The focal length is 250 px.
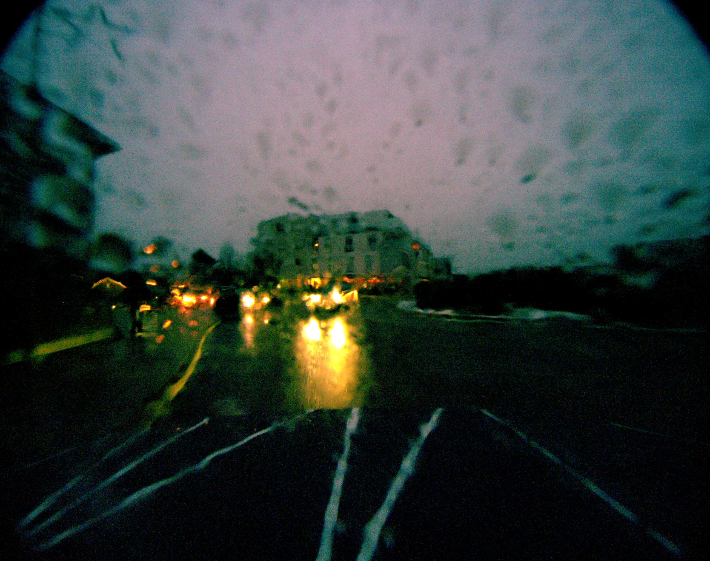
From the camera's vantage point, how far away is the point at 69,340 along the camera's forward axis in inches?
206

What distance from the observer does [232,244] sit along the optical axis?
129ft

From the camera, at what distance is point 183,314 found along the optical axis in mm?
13987

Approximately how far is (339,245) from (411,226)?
81.3 feet

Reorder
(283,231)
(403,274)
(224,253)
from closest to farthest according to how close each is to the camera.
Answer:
1. (403,274)
2. (224,253)
3. (283,231)

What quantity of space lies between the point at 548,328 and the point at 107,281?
12.1 meters

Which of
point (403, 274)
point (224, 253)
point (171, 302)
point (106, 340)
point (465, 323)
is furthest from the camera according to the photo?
point (224, 253)

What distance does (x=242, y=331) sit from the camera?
9.07 metres

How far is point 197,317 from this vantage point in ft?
41.4

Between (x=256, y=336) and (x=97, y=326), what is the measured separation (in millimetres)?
3721

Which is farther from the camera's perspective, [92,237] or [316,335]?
[92,237]

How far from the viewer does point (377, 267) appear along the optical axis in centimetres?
3585

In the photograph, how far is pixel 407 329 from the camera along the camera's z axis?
8459 millimetres

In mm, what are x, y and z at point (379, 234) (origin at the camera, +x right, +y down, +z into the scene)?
(3256, -6983, 35649)

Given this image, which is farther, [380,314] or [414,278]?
[414,278]

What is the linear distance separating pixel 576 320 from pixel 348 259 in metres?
31.5

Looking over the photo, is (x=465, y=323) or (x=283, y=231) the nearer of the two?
(x=465, y=323)

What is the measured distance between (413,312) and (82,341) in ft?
36.1

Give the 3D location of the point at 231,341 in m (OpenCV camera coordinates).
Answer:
(-3.78, 1.75, 7.54)

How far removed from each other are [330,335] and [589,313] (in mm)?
8572

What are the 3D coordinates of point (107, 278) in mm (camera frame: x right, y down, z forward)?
(-6187, -109, 6194)

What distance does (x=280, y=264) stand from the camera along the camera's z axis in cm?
3696

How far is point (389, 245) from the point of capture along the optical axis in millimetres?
34897
